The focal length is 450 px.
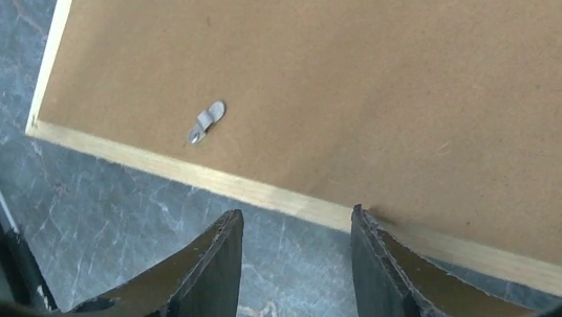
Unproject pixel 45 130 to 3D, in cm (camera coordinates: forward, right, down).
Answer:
(25.6, -13.0, -1.6)

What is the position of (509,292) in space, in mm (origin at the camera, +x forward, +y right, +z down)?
(132, 68, 40)

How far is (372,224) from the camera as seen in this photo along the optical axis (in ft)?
0.41

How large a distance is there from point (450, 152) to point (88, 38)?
0.657 feet

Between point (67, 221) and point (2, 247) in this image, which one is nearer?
point (67, 221)

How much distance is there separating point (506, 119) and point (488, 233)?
0.04 metres

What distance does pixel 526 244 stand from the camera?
126 millimetres

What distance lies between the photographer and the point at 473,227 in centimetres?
13.5

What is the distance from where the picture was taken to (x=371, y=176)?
6.08 inches

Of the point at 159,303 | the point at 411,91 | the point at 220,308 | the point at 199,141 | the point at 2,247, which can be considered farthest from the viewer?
the point at 2,247

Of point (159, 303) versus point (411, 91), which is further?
point (411, 91)

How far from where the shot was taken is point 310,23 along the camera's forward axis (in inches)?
6.94

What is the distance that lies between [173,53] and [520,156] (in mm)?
154

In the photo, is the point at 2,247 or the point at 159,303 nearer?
the point at 159,303

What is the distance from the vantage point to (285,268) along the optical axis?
0.19 meters

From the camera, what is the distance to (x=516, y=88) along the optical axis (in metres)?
0.13

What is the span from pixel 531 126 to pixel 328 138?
0.218 ft

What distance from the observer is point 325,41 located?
17.1 centimetres

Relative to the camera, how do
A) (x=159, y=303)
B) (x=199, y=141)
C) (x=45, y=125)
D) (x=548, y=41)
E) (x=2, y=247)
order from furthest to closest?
(x=2, y=247) > (x=45, y=125) > (x=199, y=141) > (x=548, y=41) > (x=159, y=303)

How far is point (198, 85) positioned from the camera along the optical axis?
203 mm

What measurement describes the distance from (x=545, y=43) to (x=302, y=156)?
0.286ft

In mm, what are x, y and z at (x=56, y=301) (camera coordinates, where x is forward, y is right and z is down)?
(264, -129, 83)

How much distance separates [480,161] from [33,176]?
269mm
